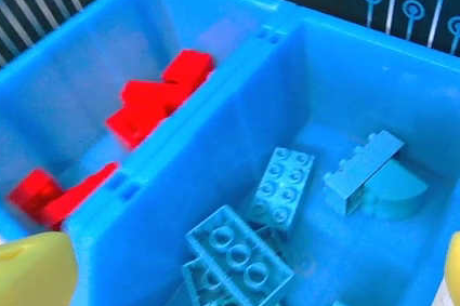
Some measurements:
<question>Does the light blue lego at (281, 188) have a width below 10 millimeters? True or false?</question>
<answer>False.</answer>
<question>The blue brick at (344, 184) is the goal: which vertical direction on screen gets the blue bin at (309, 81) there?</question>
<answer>Down.</answer>
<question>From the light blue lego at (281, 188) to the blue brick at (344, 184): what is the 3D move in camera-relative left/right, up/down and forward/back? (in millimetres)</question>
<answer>Right: 42 millimeters; up: 7 millimeters; back: 17 millimeters.</answer>
